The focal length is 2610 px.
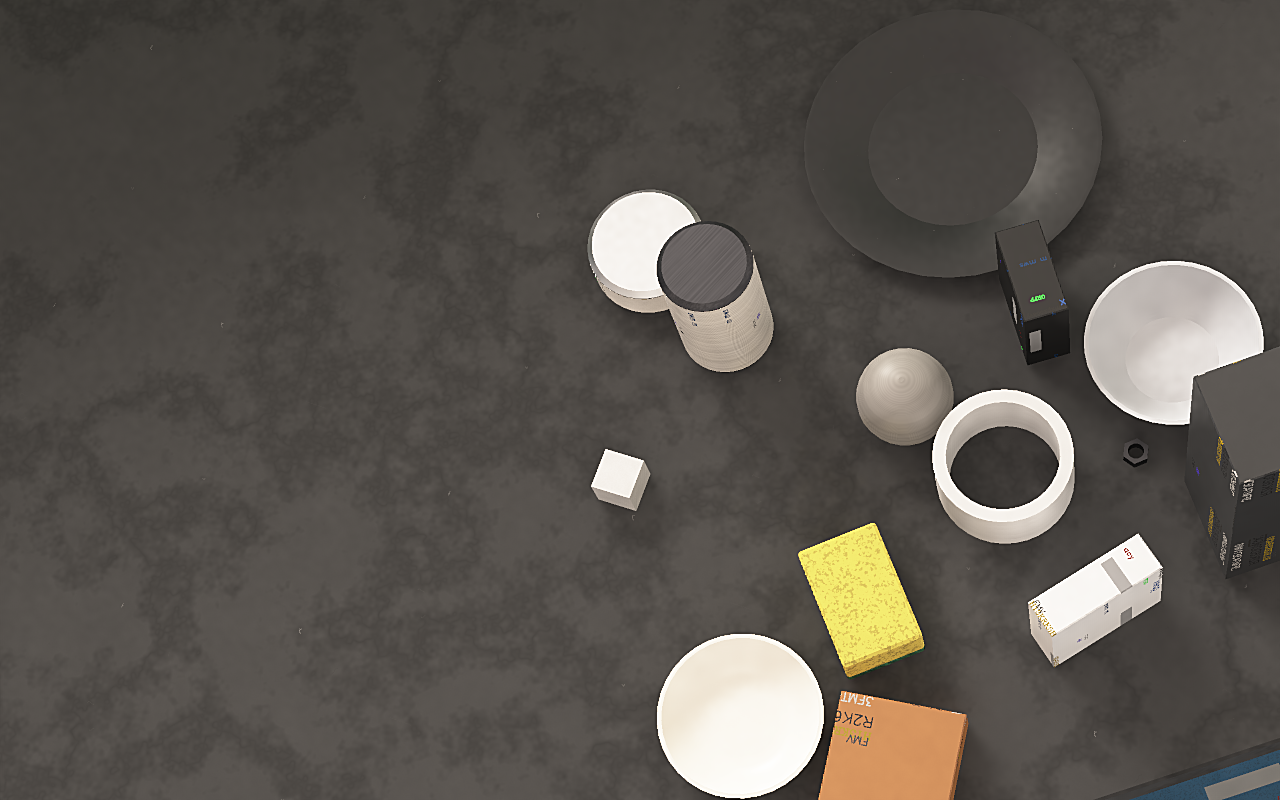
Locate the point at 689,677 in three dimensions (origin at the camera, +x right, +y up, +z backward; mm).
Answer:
(33, -187, -1759)

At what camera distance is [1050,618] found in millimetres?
1668

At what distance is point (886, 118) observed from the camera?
189.3 centimetres

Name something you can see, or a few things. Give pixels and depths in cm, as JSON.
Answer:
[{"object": "bowl", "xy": [740, 716], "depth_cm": 175.5}, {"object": "nut", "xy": [1139, 445], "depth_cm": 177.3}]

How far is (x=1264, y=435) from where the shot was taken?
156.1cm

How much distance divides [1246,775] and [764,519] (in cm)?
78.7

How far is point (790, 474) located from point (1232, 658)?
324mm

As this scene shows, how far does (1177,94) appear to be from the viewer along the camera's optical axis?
6.122ft

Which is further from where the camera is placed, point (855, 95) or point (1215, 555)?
point (855, 95)

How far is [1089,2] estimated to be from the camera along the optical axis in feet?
6.244

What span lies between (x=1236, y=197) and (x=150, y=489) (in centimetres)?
80.4

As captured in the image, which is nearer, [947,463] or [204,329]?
[947,463]

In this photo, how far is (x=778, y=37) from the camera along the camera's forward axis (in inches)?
76.20

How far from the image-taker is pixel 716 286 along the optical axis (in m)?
1.739

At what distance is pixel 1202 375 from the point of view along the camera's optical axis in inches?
62.22

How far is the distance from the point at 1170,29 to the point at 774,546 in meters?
0.478

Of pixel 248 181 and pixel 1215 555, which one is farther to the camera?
pixel 248 181

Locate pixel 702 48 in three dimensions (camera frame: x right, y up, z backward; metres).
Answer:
(0.047, 0.262, -1.943)
